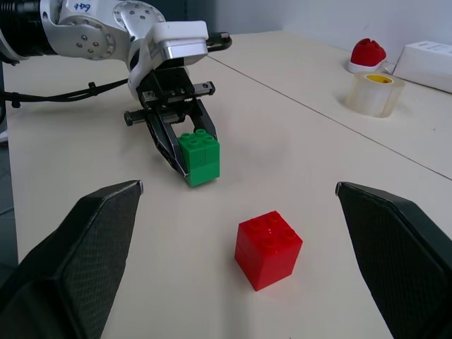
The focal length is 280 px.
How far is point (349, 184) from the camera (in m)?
0.10
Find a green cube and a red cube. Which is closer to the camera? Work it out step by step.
Green cube: pixel (200, 157), depth ≈ 25.0 cm
Red cube: pixel (268, 248), depth ≈ 16.8 cm
Depths: 16.8 < 25.0
Closer to the camera: red cube
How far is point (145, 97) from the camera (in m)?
0.26
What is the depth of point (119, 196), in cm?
8.0
